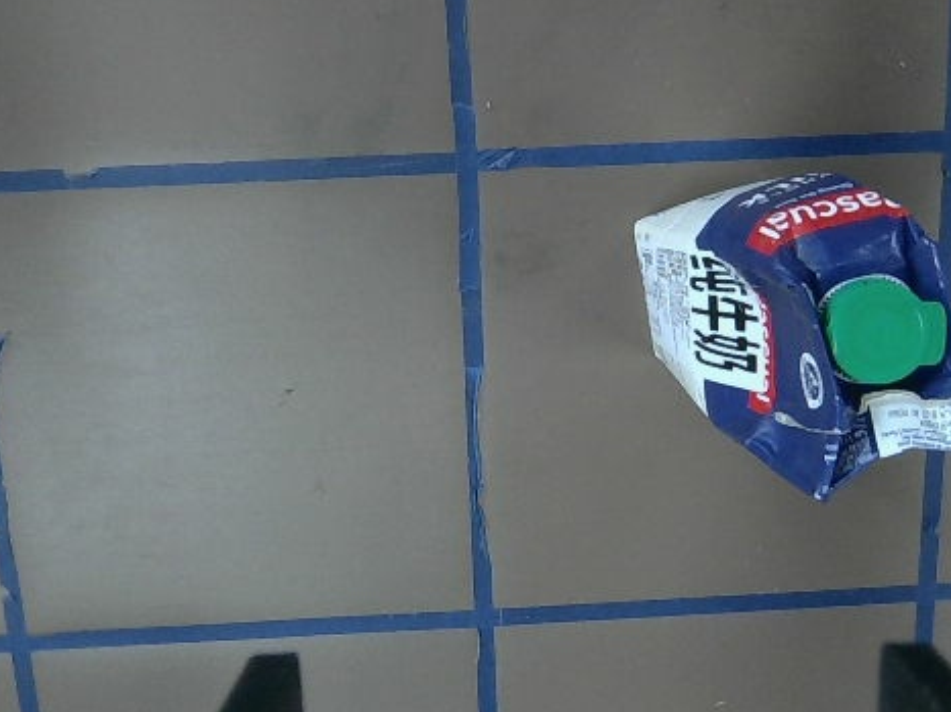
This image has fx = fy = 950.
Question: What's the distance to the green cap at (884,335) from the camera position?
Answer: 0.279 metres

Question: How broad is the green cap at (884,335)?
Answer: 0.035 metres

